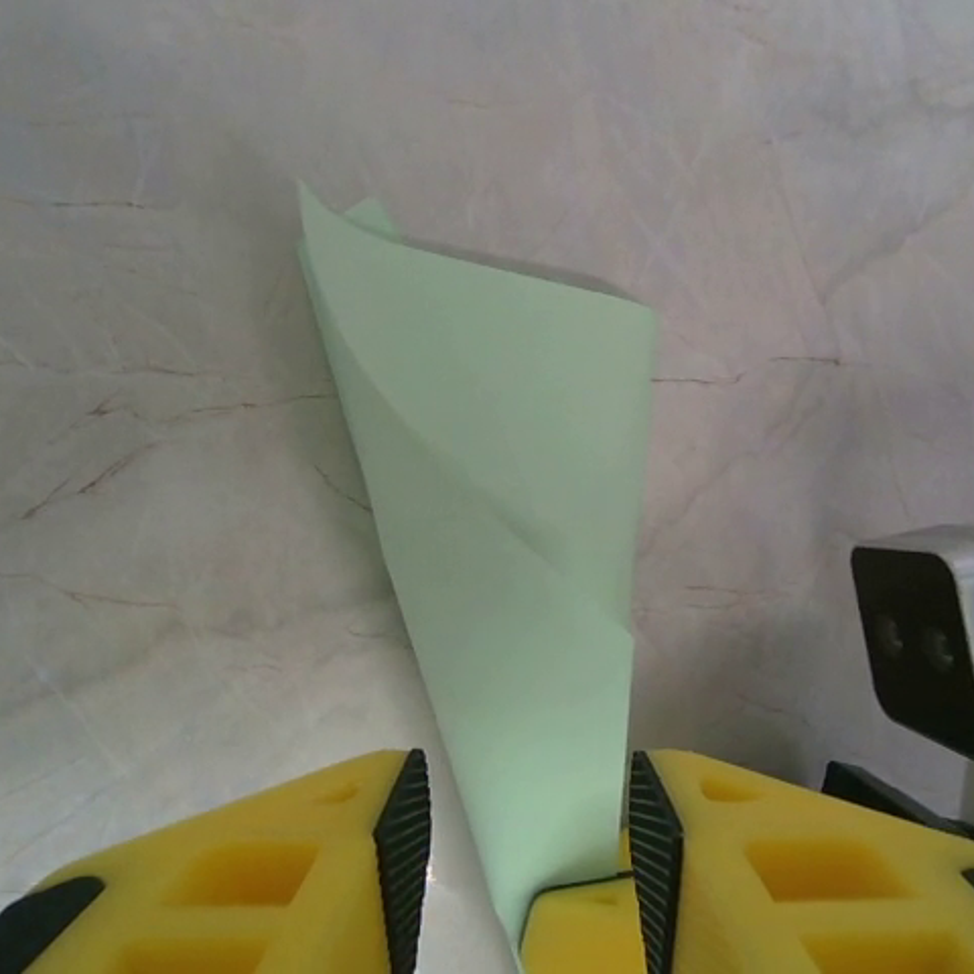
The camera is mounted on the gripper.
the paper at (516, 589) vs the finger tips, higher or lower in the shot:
higher
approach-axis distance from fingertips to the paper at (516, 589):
60 mm
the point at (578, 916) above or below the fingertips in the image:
below
